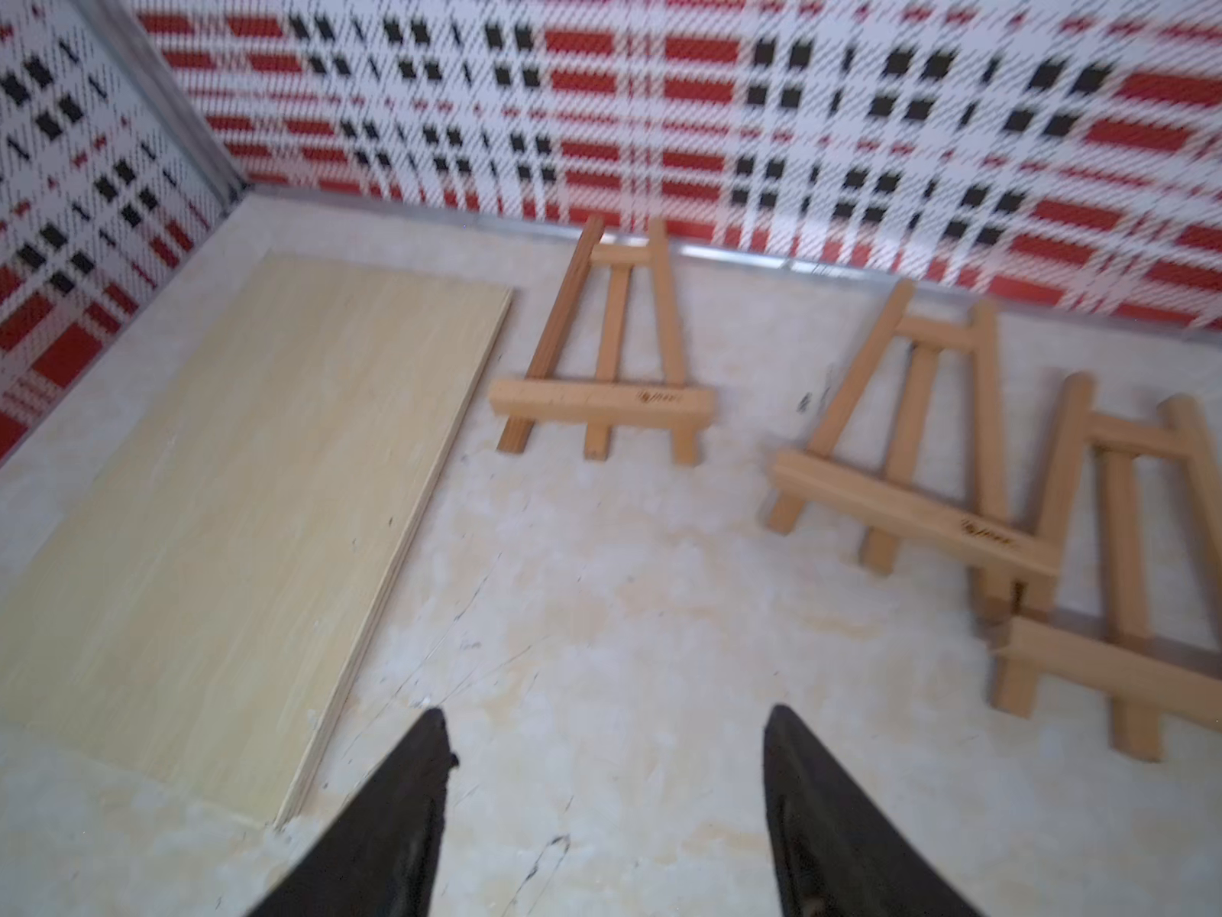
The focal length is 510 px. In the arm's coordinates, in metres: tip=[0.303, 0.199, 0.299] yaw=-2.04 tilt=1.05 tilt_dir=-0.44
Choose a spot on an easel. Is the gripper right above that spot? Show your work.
Easel: at (602, 403)
Where the gripper would land: (625, 795)
Offset right in the picture ≈ -0.013 m
Offset up in the picture ≈ 0.258 m
Picture right, in the arm's axes = (cos(yaw), sin(yaw)) = (cos(-2.04), sin(-2.04)) = (-0.452, -0.892)
Picture up, in the arm's axes = (-sin(yaw), cos(yaw)) = (0.892, -0.452)
Move = offset right · picture right + offset up · picture up = -0.013 · (-0.452, -0.892) + 0.258 · (0.892, -0.452) = (0.236, -0.105) m
Goal = tip + move = (0.303, 0.199) + (0.236, -0.105) = (0.539, 0.094) m
Length of the move = √(0.236² + (-0.105)²) = 0.258 m
Lined up (within 0.02 m)? 0.258 ≥ 0.02, so no
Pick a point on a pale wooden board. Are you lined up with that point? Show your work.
Pale wooden board: at (174, 641)
Where the gripper would land: (625, 795)
Offset right in the picture ≈ -0.338 m
Offset up in the picture ≈ 0.090 m
Picture right, in the arm's axes = (cos(yaw), sin(yaw)) = (cos(-2.04), sin(-2.04)) = (-0.452, -0.892)
Picture up, in the arm's axes = (-sin(yaw), cos(yaw)) = (0.892, -0.452)
Move = offset right · picture right + offset up · picture up = -0.338 · (-0.452, -0.892) + 0.090 · (0.892, -0.452) = (0.233, 0.261) m
Goal = tip + move = (0.303, 0.199) + (0.233, 0.261) = (0.536, 0.460) m
Length of the move = √(0.233² + 0.261²) = 0.350 m
Lined up (within 0.02 m)? 0.350 ≥ 0.02, so no
